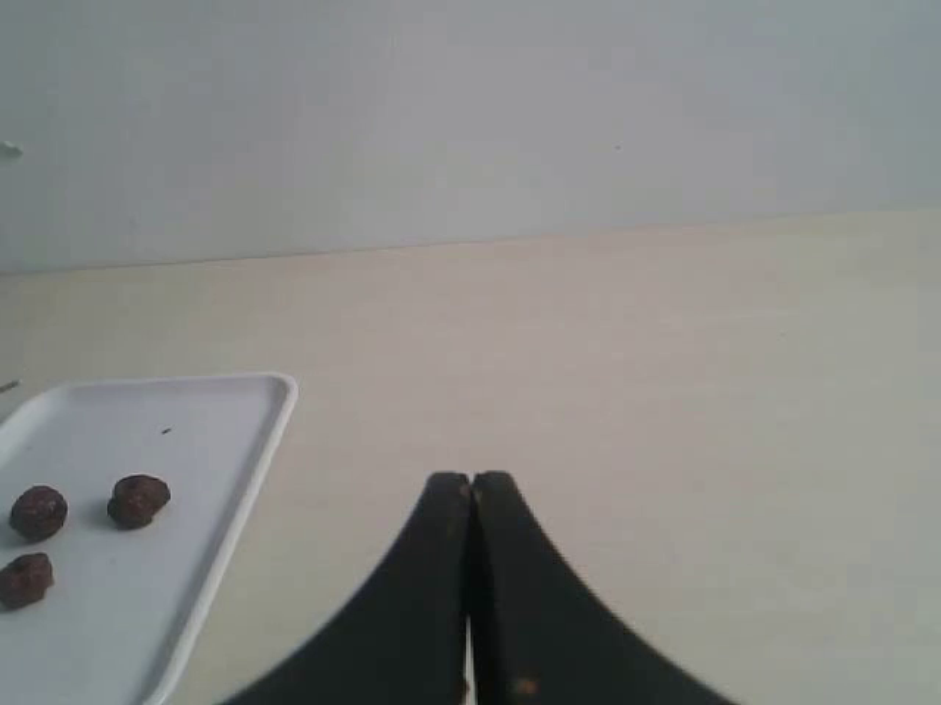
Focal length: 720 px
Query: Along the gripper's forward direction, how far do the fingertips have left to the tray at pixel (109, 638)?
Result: 16.6 cm.
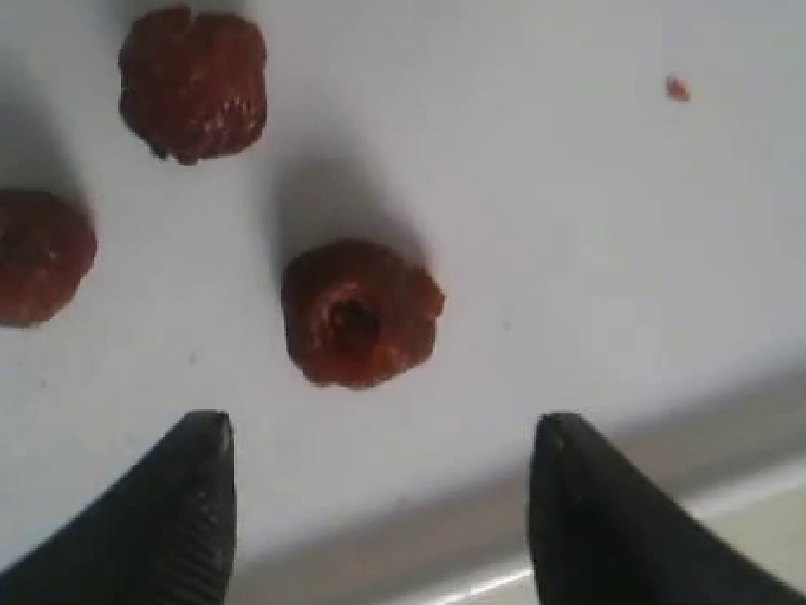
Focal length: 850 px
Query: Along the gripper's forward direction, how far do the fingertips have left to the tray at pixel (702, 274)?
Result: 5.8 cm.
